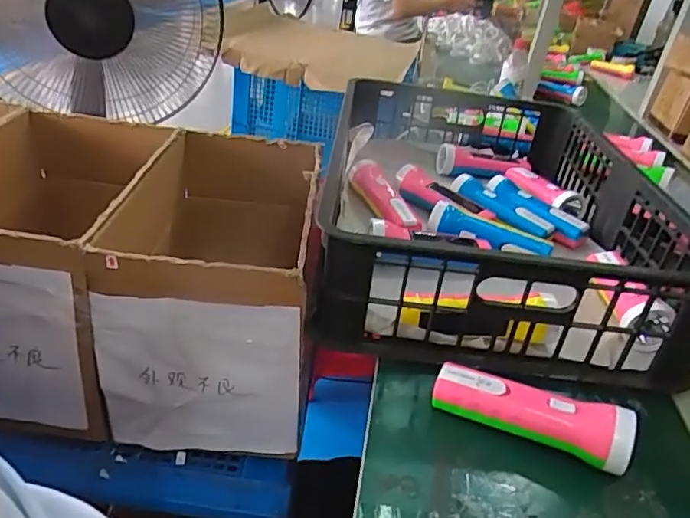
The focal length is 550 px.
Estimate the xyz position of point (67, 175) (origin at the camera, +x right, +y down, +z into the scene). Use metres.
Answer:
(-0.426, -0.129, 0.849)

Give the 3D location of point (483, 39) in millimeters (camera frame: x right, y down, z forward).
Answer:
(487, -771, 1946)

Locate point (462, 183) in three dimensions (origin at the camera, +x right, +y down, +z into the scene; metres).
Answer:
(0.176, -0.113, 0.831)

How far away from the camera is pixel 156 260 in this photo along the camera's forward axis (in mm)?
515

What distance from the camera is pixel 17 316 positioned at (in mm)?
547

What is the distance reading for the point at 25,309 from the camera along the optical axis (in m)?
0.543

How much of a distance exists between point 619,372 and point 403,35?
6.705 feet

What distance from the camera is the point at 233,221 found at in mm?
897

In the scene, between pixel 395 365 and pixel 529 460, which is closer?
pixel 529 460

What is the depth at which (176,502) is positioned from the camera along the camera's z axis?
0.587 m

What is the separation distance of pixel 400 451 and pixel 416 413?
4.9 cm

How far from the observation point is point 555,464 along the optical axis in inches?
18.18

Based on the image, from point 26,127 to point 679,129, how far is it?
133.5 cm

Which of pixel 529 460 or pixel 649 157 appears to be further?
pixel 649 157

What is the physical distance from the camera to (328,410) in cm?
143.0

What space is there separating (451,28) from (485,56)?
0.657ft

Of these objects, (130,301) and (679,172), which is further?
(679,172)

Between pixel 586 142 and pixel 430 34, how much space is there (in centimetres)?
127.2

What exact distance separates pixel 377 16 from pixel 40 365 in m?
2.010

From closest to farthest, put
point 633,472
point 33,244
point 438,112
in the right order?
point 633,472
point 33,244
point 438,112

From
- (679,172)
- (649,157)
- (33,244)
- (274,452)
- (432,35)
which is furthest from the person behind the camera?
(432,35)

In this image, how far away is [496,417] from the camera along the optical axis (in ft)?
1.551

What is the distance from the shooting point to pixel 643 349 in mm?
580
